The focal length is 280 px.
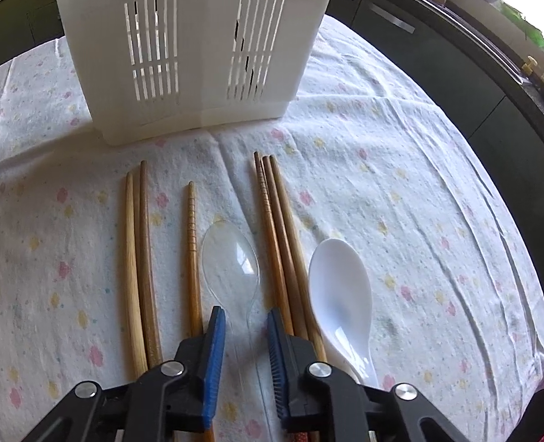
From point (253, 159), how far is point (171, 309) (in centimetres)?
10.1

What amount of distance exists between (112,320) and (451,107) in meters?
0.67

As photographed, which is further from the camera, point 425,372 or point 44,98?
point 44,98

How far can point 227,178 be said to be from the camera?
6.39 inches

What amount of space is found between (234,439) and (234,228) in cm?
10.7

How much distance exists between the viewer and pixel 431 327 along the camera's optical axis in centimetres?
14.6

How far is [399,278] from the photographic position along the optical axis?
157 mm

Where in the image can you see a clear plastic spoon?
[232, 255]

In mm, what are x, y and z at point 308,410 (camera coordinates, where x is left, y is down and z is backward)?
(-11, 50, -63)

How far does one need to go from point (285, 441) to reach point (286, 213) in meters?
0.12

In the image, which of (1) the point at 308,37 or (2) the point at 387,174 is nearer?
(1) the point at 308,37

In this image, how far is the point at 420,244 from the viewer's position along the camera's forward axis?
0.17 metres

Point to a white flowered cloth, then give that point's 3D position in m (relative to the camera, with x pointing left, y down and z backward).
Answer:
[408,205], at (-0.100, -0.013, -0.188)

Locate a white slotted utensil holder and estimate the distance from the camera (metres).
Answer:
(194, 41), 0.117 metres

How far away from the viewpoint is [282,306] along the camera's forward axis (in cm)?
13.0

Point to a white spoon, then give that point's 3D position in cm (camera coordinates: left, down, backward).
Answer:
[342, 296], at (-3.6, 3.8, -13.7)

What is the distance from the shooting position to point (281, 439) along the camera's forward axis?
102mm

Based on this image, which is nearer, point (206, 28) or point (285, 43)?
point (206, 28)

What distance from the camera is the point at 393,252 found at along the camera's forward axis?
165 millimetres

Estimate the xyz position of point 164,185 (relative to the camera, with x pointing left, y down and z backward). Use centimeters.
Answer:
(6.1, -2.1, -15.3)

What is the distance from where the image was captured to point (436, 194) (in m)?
0.20
